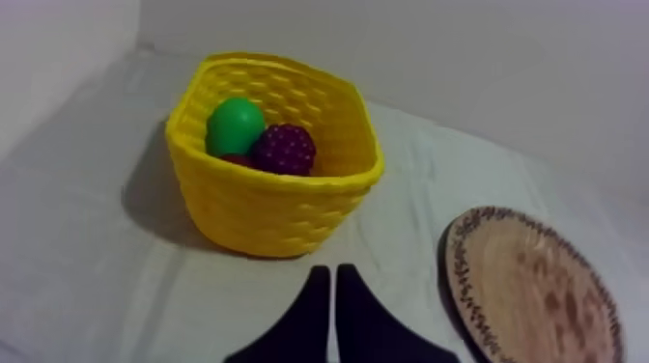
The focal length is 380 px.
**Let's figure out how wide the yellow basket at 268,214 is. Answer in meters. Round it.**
0.17 meters

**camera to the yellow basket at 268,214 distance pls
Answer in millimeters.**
276 millimeters

